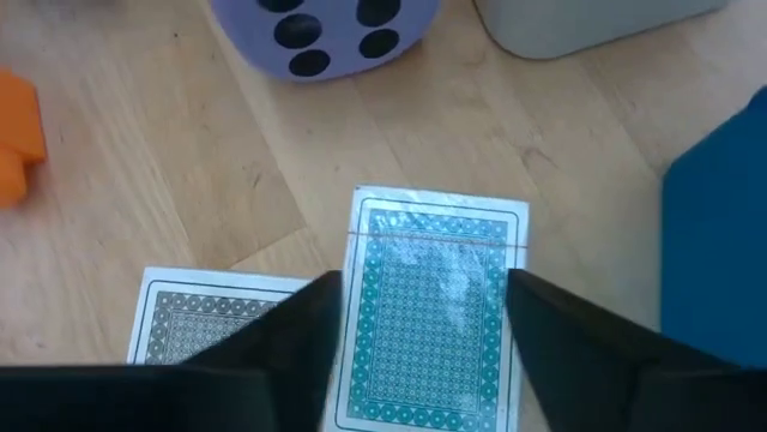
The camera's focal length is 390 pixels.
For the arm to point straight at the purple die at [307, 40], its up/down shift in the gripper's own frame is 7 cm up.
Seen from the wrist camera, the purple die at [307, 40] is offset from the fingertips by 4 cm left.
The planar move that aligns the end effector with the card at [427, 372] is 0 cm right and 4 cm down.
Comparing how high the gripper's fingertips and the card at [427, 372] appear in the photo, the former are higher.
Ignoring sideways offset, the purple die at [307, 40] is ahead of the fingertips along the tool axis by 6 cm.
